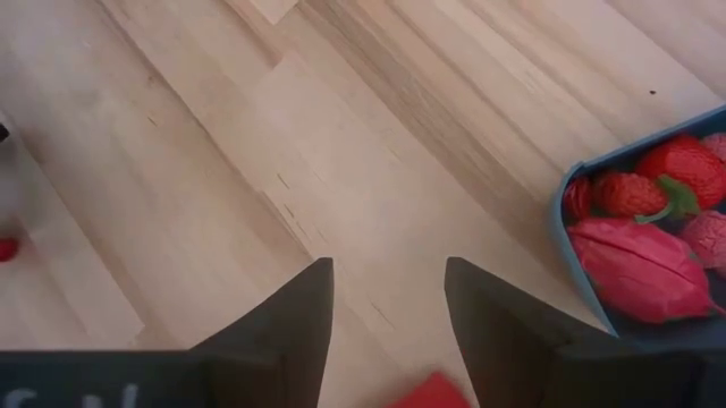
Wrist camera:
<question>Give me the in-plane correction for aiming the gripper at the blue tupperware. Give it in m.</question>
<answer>Right by 0.150 m, down by 0.063 m</answer>
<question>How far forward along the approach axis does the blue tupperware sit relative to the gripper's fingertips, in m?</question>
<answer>0.047 m</answer>
